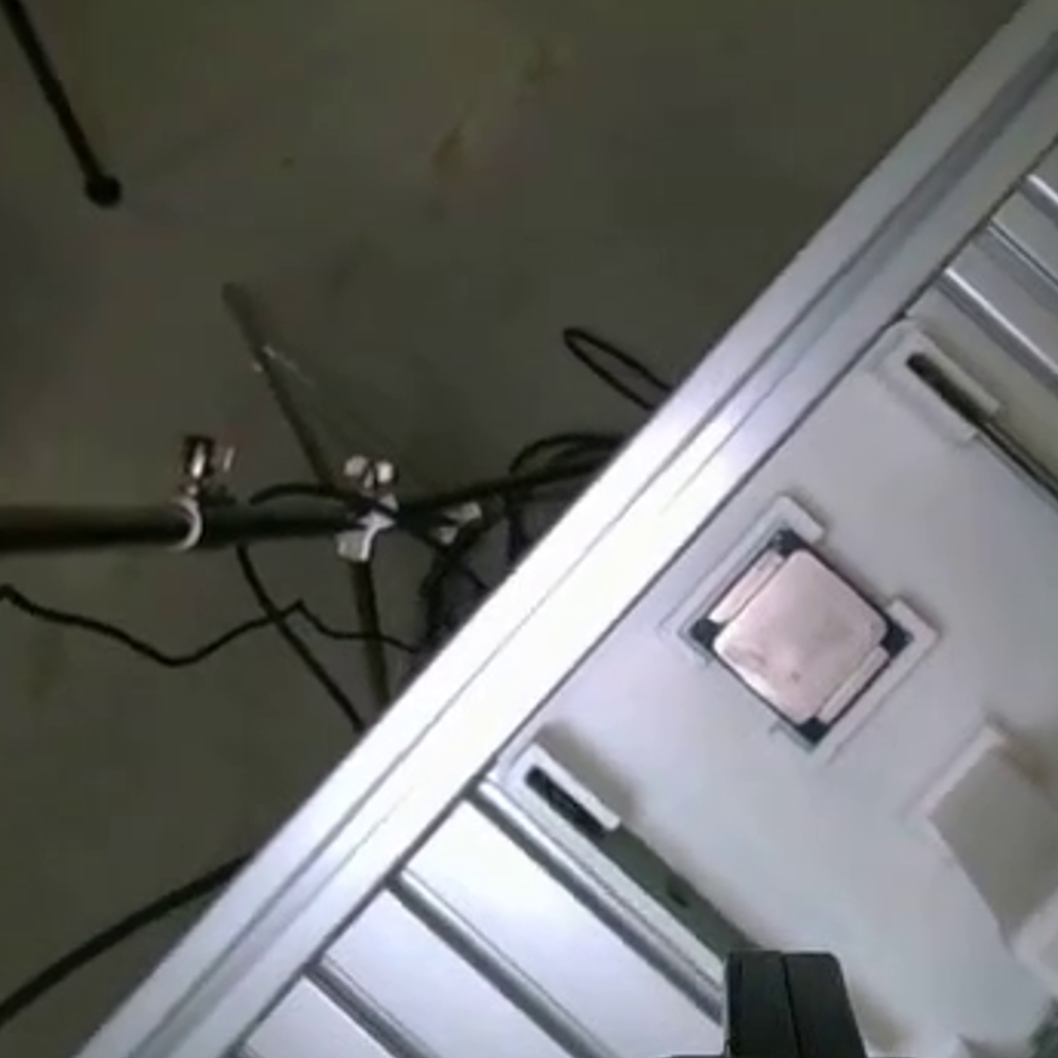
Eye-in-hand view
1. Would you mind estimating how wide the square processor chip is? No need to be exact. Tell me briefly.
Just about 0.05 m.
